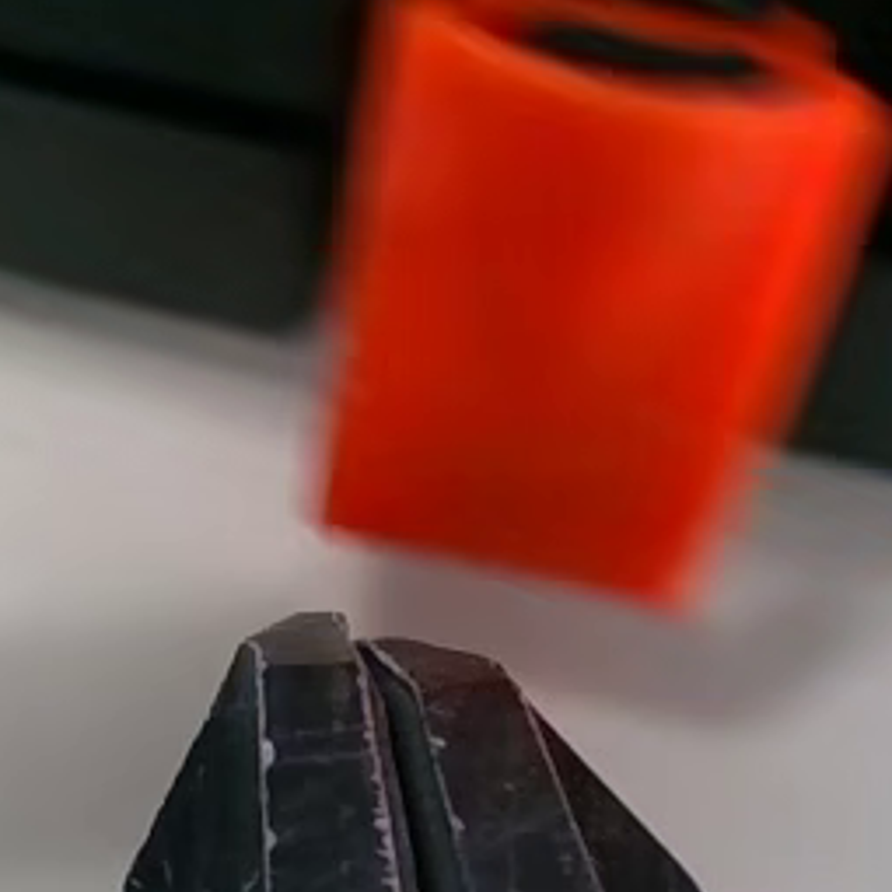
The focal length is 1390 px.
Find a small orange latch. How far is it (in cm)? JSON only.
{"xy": [613, 197], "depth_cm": 7.9}
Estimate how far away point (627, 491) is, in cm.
8.8
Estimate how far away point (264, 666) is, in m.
0.102
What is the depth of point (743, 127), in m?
0.076
